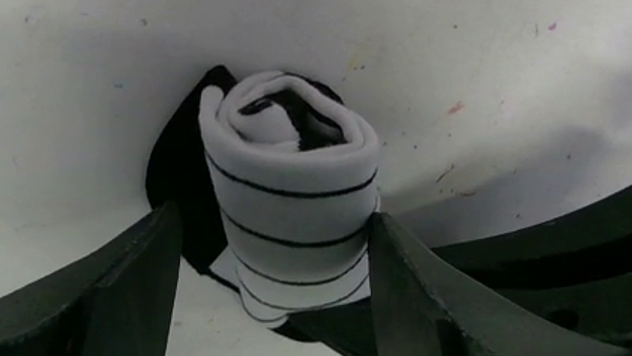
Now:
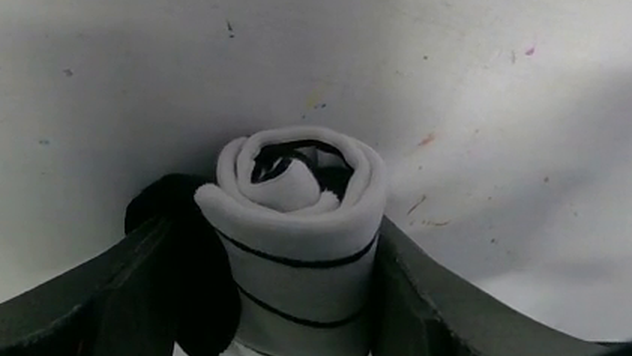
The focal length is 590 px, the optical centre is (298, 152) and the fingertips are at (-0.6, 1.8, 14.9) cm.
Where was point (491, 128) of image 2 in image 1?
[516, 100]
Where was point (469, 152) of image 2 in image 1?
[495, 123]
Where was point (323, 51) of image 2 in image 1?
[363, 15]
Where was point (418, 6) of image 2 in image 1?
out of view
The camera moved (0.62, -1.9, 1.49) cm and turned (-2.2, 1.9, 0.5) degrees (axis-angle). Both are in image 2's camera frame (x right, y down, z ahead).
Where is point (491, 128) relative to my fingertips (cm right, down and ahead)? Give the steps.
Same point in image 1: (516, 100)
Lens distortion: small
Without the rotation = (516, 100) rotated by (2.2, -1.9, -0.5) degrees = (494, 76)
Shift in y = 76 - 128 = -52 px
Pixels from centre = 76 - 152 = -76 px
Depth = (focal length * move down - pixels from centre * move ahead) / shift = (590 * (-1.9) - (-76) * 1.49) / (-52) = (-1121 - (-113.24)) / (-52) = -1007.76 / (-52) = 19.4 cm
Right of the camera = (x - centre x) * depth / focal length = (491 - 298) * 19.4 / 590 = 6.3 cm
Down from the camera = (y - centre y) * depth / focal length = (128 - 152) * 19.4 / 590 = -0.8 cm
From the fingertips = (right, down, depth) - fingertips = (6.3, -0.8, 19.4) - (-0.6, 1.8, 14.9) = (6.9, -2.6, 4.5) cm
Between the fingers? no
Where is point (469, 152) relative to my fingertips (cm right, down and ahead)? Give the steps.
Same point in image 1: (495, 123)
Lens distortion: small
Without the rotation = (495, 123) rotated by (2.2, -1.9, -0.5) degrees = (474, 99)
Shift in y = 99 - 152 = -53 px
Pixels from centre = 99 - 152 = -53 px
Depth = (focal length * move down - pixels from centre * move ahead) / shift = (590 * (-1.9) - (-53) * 1.49) / (-53) = (-1121 - (-78.97)) / (-53) = -1042.03 / (-53) = 19.7 cm
Right of the camera = (x - centre x) * depth / focal length = (469 - 298) * 19.7 / 590 = 5.7 cm
Down from the camera = (y - centre y) * depth / focal length = (152 - 152) * 19.7 / 590 = 0.0 cm
From the fingertips = (right, down, depth) - fingertips = (5.7, 0.0, 19.7) - (-0.6, 1.8, 14.9) = (6.3, -1.8, 4.8) cm
Between the fingers? no
